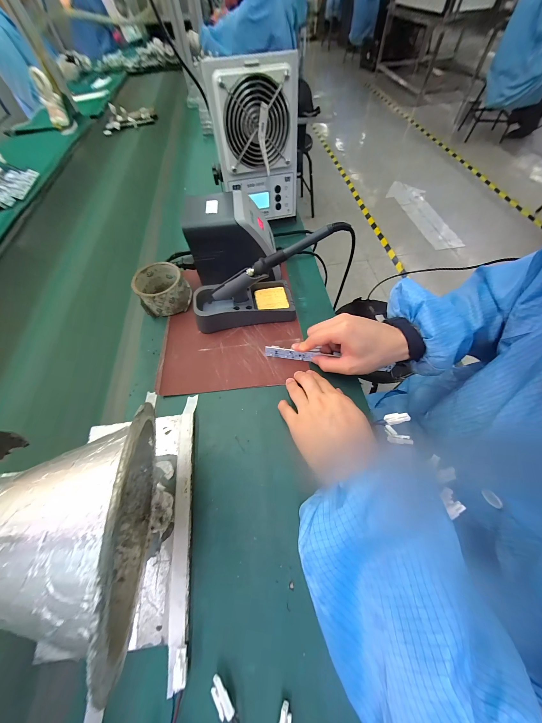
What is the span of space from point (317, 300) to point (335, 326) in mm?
151

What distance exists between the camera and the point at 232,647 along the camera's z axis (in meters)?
0.215

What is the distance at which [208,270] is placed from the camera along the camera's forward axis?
417mm

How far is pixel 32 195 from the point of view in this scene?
2.375ft

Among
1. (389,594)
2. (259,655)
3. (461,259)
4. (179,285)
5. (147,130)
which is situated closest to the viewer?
(389,594)

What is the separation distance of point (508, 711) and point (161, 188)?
1530 millimetres

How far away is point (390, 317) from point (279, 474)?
27.6 cm

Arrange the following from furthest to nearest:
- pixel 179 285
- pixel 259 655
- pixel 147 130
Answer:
pixel 147 130
pixel 179 285
pixel 259 655

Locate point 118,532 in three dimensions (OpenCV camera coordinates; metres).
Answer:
(-0.147, 0.165, 0.222)

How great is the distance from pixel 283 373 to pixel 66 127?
1654 millimetres

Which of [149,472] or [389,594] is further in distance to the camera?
[149,472]

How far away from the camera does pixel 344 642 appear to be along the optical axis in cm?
18.2

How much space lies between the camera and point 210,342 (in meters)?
0.390

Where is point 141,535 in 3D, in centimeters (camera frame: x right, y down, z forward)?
(-13.0, 17.6, 23.1)

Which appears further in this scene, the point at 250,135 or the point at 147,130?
the point at 147,130

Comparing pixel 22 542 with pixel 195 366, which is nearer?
pixel 22 542

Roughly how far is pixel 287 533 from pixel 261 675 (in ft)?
0.347

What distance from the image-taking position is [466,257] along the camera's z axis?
158.9 centimetres

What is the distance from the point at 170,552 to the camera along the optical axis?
0.247 meters

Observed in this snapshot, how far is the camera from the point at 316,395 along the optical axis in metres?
0.273

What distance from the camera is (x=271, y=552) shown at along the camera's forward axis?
24.8cm

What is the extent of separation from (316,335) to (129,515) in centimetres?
29.4

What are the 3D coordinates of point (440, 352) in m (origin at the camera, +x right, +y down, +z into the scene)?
(0.208, -0.011, 0.282)
